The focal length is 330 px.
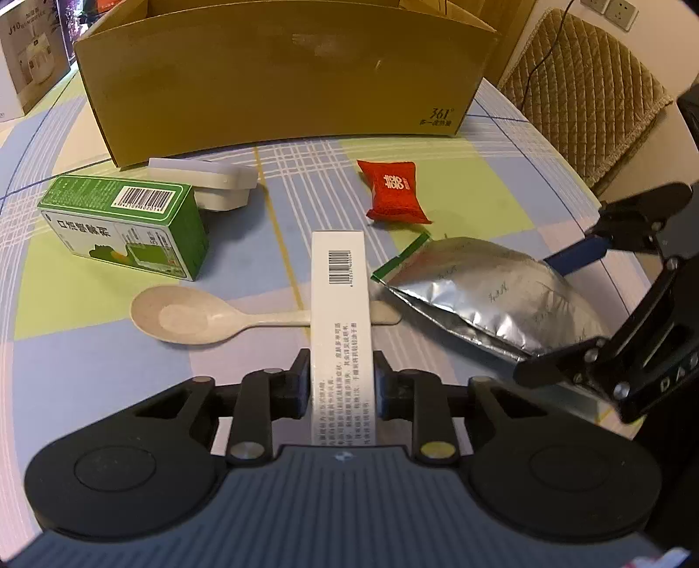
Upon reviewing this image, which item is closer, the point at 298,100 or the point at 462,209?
the point at 298,100

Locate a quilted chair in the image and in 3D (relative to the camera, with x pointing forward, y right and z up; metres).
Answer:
(581, 96), at (0.562, 0.600, 0.459)

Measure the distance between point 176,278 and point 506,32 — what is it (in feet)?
3.509

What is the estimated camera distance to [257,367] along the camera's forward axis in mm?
170

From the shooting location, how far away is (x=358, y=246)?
6.31 inches

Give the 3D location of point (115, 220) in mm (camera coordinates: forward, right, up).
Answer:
(142, -121, 31)

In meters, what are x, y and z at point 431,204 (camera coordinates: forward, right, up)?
(0.254, 0.072, 0.060)

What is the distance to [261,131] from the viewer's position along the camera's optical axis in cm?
24.8

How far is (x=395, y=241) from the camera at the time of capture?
22.8cm

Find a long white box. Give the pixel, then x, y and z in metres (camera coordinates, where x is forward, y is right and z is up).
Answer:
(338,301), at (0.144, -0.002, -0.010)

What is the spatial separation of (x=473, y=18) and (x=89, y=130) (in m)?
0.409

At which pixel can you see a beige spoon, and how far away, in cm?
(192, 311), 17.1 cm

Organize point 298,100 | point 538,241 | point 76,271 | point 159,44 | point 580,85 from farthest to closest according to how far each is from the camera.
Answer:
point 580,85 > point 538,241 > point 298,100 > point 76,271 > point 159,44

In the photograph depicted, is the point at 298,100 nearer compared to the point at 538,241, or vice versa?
the point at 298,100

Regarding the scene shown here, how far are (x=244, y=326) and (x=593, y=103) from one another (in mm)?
888

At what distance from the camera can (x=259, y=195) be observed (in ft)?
0.763

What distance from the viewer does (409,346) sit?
18.9 centimetres

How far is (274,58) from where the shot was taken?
0.190 metres

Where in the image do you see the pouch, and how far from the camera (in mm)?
[489,292], 162 mm

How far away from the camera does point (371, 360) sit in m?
0.131

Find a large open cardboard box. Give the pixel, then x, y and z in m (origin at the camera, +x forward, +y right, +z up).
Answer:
(279, 78), at (0.207, -0.047, 0.148)

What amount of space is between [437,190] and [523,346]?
160 mm

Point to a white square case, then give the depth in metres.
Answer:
[209,181], 0.167 metres
